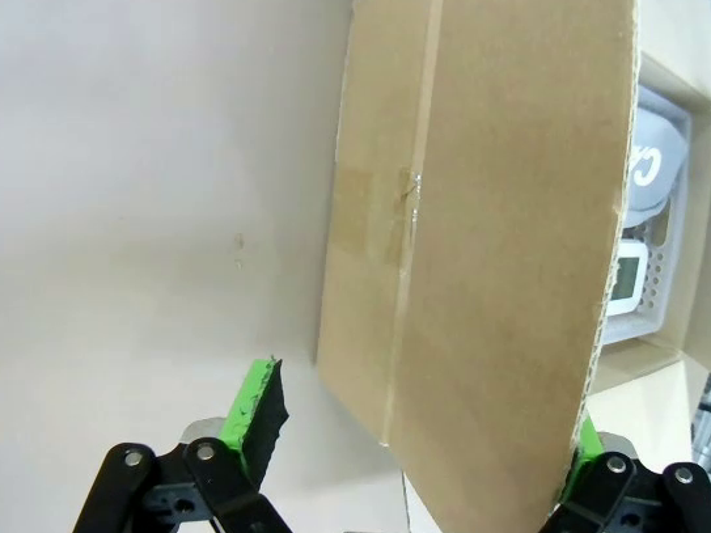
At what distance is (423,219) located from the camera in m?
0.18

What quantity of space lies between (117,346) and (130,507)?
0.682ft

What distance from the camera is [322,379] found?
12.04 inches

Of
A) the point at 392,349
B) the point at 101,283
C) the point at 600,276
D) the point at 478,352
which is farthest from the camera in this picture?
the point at 101,283

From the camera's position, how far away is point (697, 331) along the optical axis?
0.36m

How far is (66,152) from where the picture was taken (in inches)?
8.95

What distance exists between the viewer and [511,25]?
12.2 cm

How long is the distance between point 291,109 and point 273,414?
0.654ft

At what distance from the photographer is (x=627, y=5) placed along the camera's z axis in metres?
0.08

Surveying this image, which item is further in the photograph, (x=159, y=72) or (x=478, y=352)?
(x=159, y=72)

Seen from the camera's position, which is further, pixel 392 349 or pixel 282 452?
pixel 282 452

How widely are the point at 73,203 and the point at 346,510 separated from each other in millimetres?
307

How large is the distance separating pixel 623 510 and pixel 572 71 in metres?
0.10

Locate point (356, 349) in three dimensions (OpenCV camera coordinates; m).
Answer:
(0.000, 0.044, 0.249)

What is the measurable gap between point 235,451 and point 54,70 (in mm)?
236

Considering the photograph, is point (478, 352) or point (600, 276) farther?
point (478, 352)

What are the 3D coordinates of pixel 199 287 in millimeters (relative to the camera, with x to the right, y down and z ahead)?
(-94, 13, 276)

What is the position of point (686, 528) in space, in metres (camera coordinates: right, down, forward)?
(0.064, 0.052, 0.067)

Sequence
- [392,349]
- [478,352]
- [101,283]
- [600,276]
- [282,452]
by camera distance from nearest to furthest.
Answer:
[600,276]
[478,352]
[392,349]
[101,283]
[282,452]

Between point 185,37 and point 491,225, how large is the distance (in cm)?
21.0

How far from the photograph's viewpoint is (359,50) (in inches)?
10.11

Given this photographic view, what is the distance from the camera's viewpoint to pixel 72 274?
243 mm

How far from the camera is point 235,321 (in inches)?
11.40
